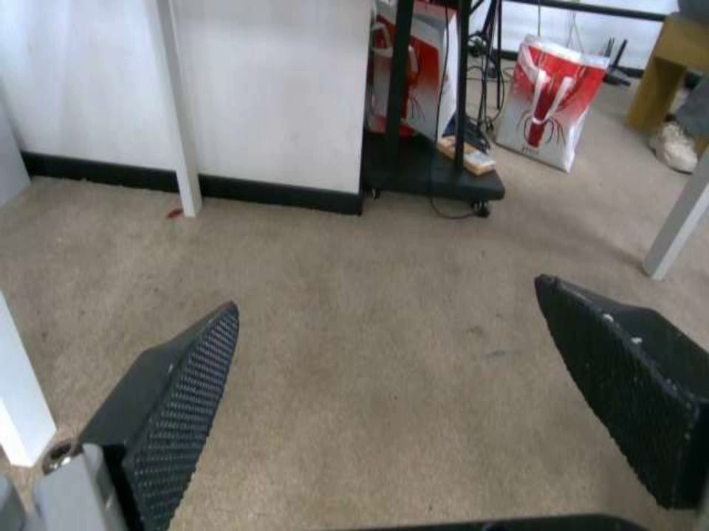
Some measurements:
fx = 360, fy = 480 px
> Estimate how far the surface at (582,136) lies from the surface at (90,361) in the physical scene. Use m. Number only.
1.960
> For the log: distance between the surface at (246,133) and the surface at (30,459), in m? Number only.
0.638
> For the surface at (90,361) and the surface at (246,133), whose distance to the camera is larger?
surface at (246,133)
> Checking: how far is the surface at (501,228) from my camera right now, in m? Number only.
1.031
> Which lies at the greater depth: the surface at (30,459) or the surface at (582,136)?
surface at (582,136)
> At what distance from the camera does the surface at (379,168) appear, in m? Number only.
1.023
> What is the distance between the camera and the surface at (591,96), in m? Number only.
1.237
